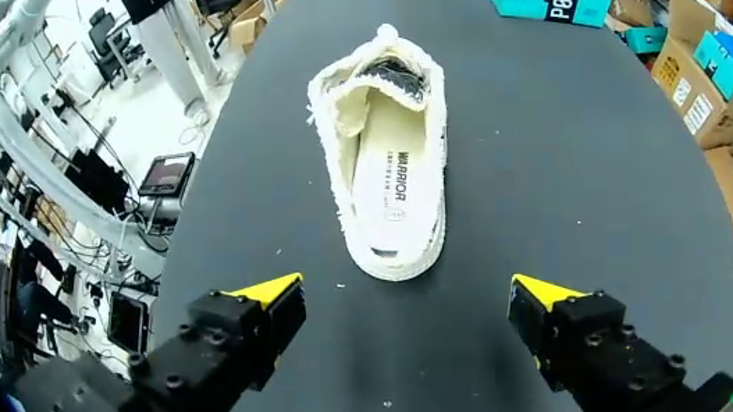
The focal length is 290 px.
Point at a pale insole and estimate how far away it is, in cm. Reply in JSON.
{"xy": [391, 142], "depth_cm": 25.6}
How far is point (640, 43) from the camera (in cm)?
107.9
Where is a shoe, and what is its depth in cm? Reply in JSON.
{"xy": [385, 84], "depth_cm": 18.5}
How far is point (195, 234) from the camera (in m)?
0.248
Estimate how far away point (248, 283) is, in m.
0.217
